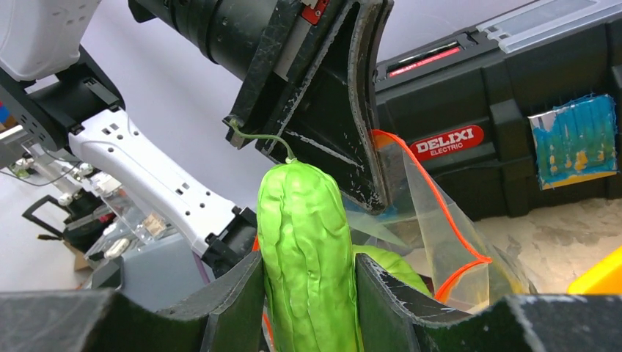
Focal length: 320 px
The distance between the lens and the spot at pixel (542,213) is 390 millimeters.
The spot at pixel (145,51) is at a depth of 563 millimeters.
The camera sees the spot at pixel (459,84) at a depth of 324 millimeters.
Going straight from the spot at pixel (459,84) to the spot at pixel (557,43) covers 88 millimeters.
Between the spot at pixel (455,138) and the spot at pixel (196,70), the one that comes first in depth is the spot at pixel (455,138).
